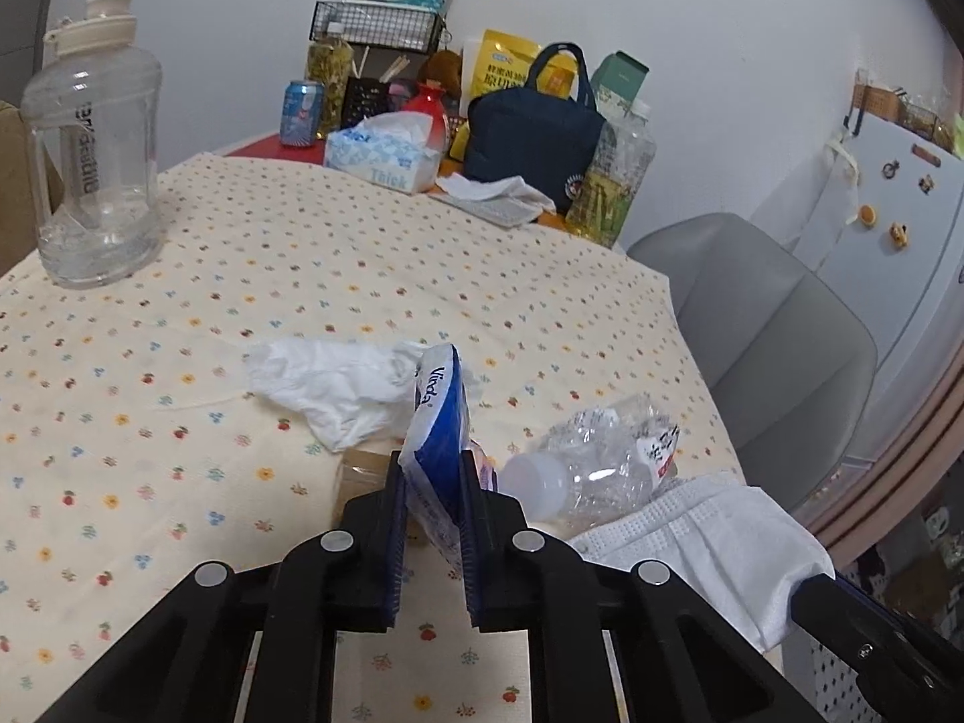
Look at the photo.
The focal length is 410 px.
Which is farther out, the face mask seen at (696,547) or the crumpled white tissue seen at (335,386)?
The crumpled white tissue lies farther out.
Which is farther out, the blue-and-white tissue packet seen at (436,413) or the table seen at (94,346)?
The table lies farther out.
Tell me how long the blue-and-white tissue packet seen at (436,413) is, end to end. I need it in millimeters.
My estimate is 64 millimeters.
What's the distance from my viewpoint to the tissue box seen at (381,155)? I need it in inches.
19 inches.
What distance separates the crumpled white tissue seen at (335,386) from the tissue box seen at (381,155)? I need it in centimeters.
I get 39 centimeters.
